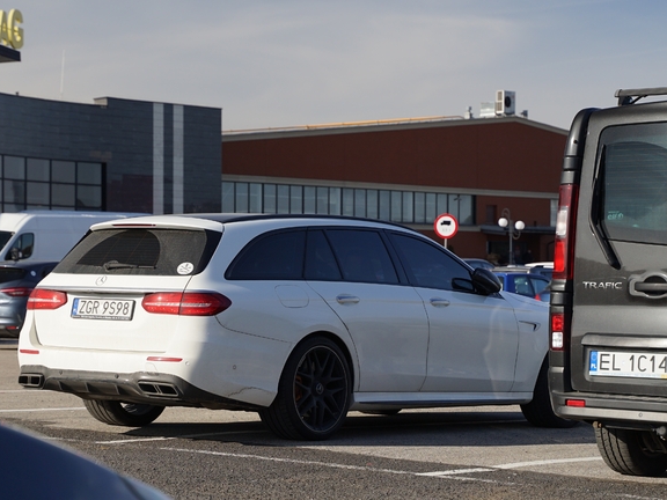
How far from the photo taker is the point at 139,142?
53008 millimetres

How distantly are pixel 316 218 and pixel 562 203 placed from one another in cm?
270

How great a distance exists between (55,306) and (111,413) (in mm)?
1080

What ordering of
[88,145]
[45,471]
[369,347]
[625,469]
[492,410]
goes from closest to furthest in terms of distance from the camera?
[45,471]
[625,469]
[369,347]
[492,410]
[88,145]

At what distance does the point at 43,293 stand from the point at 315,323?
1.98m

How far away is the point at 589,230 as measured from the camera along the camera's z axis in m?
6.99

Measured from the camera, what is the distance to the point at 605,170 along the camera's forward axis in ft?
23.0

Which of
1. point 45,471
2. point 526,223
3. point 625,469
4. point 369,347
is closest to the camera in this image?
point 45,471

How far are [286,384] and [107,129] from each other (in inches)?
1789

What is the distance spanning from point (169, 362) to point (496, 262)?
5407 cm

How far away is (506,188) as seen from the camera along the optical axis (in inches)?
2832

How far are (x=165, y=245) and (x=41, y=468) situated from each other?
6544 millimetres

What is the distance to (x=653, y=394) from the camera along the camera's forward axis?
6596mm

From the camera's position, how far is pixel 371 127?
65.3 m

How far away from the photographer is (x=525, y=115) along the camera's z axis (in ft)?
257

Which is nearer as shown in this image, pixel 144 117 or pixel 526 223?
pixel 144 117

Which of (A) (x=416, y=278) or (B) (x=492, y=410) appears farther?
(B) (x=492, y=410)

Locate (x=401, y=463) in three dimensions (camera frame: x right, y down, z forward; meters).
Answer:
(0.41, 1.29, 7.36)

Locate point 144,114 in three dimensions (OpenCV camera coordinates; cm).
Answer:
(-826, -594, 5326)

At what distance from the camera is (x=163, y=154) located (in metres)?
53.8

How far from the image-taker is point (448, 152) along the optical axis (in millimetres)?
68931

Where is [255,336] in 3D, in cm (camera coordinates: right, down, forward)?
(-52, 58, 816)
